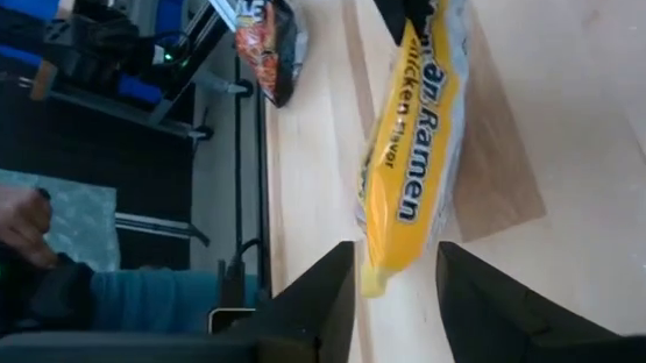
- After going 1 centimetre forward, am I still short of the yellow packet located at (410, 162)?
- yep
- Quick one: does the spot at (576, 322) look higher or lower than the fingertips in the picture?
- lower
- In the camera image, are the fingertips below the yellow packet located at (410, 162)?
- yep
